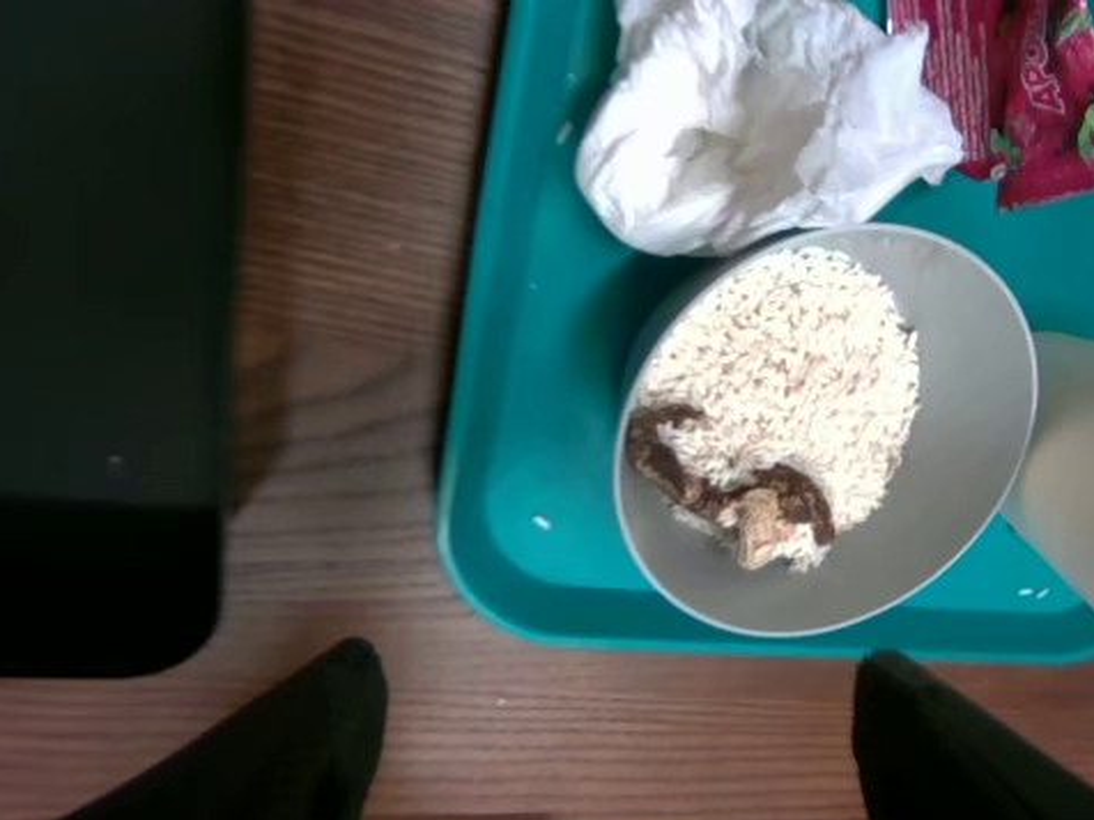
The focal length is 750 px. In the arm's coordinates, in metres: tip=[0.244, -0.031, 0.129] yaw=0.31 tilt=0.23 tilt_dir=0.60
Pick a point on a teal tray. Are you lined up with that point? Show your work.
Teal tray: at (566, 288)
Going straight down, the gripper lands at: (518, 358)
Error right in the image ≈ 0.015 m
Error up in the image ≈ 0.020 m
Image right, in the arm's axes = (cos(yaw), sin(yaw)) = (cos(0.31), sin(0.31)) = (0.952, 0.305)
Image up, in the arm's axes = (-sin(yaw), cos(yaw)) = (-0.305, 0.952)
Move = error right * image right + error up * image up = 0.015 * (0.952, 0.305) + 0.020 * (-0.305, 0.952) = (0.008, 0.024) m
Target = tip + move = (0.244, -0.031) + (0.008, 0.024) = (0.252, -0.007) m
Distance to move = sqrt(0.008^2 + 0.024^2) = 0.025 m
Lined up (within 0.02 m)? 0.025 >= 0.02, so no
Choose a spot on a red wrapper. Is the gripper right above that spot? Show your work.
Red wrapper: at (1017, 70)
Going straight down, the gripper lands at: (518, 358)
Error right in the image ≈ 0.120 m
Error up in the image ≈ 0.077 m
Image right, in the arm's axes = (cos(yaw), sin(yaw)) = (cos(0.31), sin(0.31)) = (0.952, 0.305)
Image up, in the arm's axes = (-sin(yaw), cos(yaw)) = (-0.305, 0.952)
Move = error right * image right + error up * image up = 0.120 * (0.952, 0.305) + 0.077 * (-0.305, 0.952) = (0.091, 0.110) m
Target = tip + move = (0.244, -0.031) + (0.091, 0.110) = (0.335, 0.079) m
Distance to move = sqrt(0.091^2 + 0.110^2) = 0.143 m
Lined up (within 0.02 m)? 0.143 >= 0.02, so no
